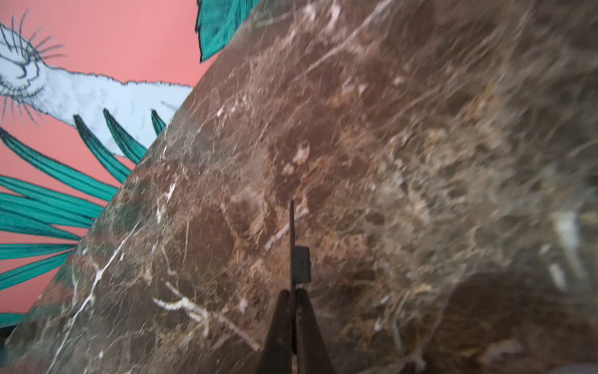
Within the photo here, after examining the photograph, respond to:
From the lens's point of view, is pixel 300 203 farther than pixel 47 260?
No

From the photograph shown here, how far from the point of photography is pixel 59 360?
0.937 feet

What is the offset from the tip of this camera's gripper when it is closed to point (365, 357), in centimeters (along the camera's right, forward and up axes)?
(3.7, 1.2, -3.4)

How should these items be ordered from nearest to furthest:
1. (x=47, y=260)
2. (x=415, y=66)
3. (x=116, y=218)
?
(x=415, y=66)
(x=116, y=218)
(x=47, y=260)

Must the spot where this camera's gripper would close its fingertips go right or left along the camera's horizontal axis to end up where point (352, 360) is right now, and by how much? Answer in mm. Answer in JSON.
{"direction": "right", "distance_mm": 31}

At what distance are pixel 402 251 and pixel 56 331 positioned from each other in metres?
0.487

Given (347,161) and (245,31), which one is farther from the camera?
(245,31)

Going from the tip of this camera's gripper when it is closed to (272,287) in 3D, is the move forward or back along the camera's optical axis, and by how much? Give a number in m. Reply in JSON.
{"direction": "forward", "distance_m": 0.047}

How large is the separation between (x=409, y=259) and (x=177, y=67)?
311mm

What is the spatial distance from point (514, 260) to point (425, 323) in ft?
0.147

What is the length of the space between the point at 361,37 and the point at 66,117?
333 millimetres

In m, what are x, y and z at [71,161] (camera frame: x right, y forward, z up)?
(-0.301, 0.284, 0.026)

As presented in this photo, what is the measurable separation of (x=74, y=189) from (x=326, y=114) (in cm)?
39.2

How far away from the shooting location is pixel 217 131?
8.23 inches

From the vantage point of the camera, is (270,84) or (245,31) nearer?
(270,84)

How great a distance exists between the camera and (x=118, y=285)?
24.6cm

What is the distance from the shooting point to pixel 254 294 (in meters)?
0.148

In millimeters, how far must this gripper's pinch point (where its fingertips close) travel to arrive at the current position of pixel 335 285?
36

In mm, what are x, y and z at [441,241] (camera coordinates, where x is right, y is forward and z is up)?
(71, 101, -27)

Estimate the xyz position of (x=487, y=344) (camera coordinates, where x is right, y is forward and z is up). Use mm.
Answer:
(80, 86, -63)

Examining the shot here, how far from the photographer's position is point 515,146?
9.4 centimetres

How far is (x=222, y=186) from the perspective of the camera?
0.619ft

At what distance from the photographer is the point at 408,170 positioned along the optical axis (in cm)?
11.4

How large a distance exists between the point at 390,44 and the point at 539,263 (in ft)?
0.425

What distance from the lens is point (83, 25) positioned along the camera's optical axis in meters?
0.204

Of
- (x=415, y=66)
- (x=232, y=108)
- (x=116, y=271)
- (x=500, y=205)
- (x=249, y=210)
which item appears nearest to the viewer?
(x=500, y=205)

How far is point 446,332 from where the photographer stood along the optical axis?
0.093 metres
